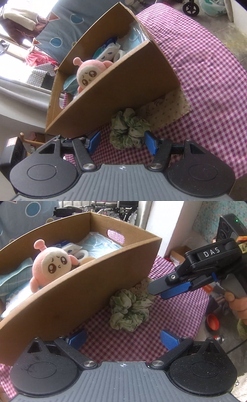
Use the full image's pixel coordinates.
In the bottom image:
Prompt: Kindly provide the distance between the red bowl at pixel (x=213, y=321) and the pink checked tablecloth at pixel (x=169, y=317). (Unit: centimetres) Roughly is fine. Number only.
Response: 82

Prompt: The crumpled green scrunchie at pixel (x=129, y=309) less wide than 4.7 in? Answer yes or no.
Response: yes

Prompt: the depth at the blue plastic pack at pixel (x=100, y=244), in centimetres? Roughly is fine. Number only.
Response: 31

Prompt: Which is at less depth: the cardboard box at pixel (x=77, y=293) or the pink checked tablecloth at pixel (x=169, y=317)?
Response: cardboard box

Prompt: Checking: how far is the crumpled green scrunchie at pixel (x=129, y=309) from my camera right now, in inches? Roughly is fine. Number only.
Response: 8

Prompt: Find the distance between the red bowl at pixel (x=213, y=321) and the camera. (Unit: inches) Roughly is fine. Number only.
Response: 29

